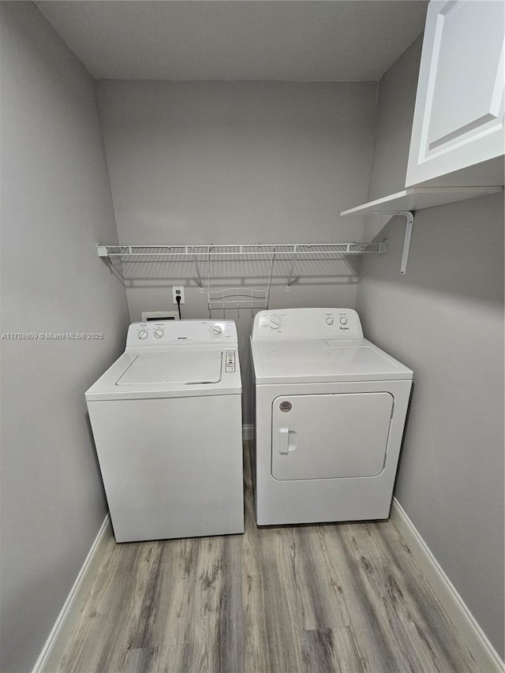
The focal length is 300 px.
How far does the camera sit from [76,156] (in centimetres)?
144

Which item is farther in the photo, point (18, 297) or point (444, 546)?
point (444, 546)

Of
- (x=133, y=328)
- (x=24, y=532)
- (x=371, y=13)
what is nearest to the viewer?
(x=24, y=532)

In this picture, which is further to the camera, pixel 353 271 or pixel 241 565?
pixel 353 271

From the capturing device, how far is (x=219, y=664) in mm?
1134

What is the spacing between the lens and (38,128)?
1.15 m

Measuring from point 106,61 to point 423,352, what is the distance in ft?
6.98

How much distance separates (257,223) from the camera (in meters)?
1.96

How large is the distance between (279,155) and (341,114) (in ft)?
1.39

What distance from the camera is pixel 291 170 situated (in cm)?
187

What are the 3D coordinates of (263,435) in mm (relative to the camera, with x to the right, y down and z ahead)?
(52, 478, 1438)

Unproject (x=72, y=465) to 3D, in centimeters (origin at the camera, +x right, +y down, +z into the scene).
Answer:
(-79, 57, 130)

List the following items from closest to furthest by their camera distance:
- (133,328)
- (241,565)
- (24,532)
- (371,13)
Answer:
(24,532), (371,13), (241,565), (133,328)

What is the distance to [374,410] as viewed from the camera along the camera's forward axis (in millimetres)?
1433

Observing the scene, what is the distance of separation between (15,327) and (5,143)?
61 centimetres

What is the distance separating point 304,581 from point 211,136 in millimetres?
2442

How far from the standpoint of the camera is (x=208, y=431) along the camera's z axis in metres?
1.38

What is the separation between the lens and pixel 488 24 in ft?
2.37

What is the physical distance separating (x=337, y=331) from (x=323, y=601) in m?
1.38

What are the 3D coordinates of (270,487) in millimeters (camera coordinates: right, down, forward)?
(92, 783, 1543)

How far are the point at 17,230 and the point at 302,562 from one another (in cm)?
189

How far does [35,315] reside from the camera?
111 centimetres

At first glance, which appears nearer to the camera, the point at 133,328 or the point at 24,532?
the point at 24,532
